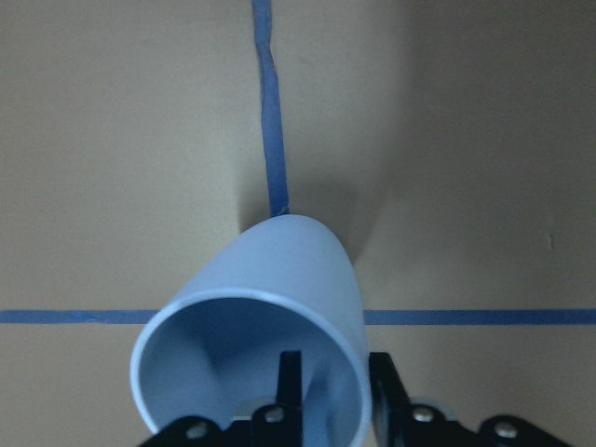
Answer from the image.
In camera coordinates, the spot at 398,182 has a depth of 22.1cm.
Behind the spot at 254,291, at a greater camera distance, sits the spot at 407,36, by 6.8cm.
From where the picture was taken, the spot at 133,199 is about 23.7cm away.
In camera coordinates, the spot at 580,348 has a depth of 24.7cm.
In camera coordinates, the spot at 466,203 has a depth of 22.2cm.
